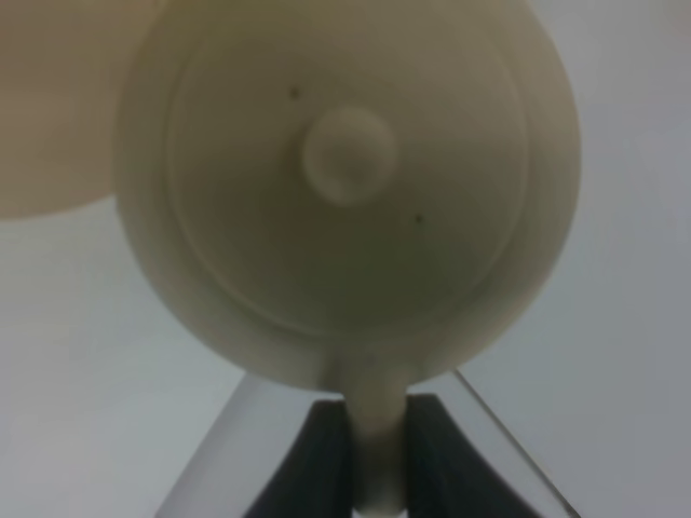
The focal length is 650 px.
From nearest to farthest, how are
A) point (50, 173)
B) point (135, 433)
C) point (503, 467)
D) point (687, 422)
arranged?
point (50, 173) → point (687, 422) → point (503, 467) → point (135, 433)

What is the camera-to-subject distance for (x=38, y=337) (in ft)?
0.965

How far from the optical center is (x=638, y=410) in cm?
30.1

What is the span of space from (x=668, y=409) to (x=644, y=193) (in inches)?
3.79

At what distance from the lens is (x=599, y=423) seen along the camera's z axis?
0.315 meters

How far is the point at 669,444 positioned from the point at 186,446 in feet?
1.160

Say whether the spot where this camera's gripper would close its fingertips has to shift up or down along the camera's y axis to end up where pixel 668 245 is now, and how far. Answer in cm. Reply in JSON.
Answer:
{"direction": "up", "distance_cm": 3.8}

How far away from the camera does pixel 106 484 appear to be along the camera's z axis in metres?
0.467

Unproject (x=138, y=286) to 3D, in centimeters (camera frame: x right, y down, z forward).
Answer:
(-9.8, 1.1, 31.3)

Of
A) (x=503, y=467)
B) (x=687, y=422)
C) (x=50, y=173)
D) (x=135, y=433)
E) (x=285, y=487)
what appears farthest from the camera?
(x=135, y=433)

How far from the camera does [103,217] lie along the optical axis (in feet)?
0.847

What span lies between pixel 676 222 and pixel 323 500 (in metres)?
0.249

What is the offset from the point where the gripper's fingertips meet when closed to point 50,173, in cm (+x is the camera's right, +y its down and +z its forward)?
(-10.2, -6.1, 9.9)

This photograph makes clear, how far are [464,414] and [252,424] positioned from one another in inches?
7.35

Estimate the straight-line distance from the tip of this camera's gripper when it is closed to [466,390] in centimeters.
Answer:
26.1

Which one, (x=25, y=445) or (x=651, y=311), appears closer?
(x=651, y=311)

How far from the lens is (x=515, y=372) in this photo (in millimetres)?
345

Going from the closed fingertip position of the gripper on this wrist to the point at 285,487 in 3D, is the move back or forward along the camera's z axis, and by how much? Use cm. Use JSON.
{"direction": "back", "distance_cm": 3.3}

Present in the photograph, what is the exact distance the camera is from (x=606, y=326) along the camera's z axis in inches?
12.12

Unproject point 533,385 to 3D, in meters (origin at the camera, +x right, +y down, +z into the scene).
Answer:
(0.099, 0.063, 0.338)

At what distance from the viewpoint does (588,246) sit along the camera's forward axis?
0.309 m

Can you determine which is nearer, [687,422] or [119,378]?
[687,422]

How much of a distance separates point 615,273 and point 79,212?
0.763 ft

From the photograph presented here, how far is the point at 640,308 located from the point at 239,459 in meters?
0.328

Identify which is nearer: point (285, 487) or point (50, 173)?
point (285, 487)

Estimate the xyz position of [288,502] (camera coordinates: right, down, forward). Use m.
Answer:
(-0.007, 0.030, 0.083)

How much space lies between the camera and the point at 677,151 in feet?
0.908
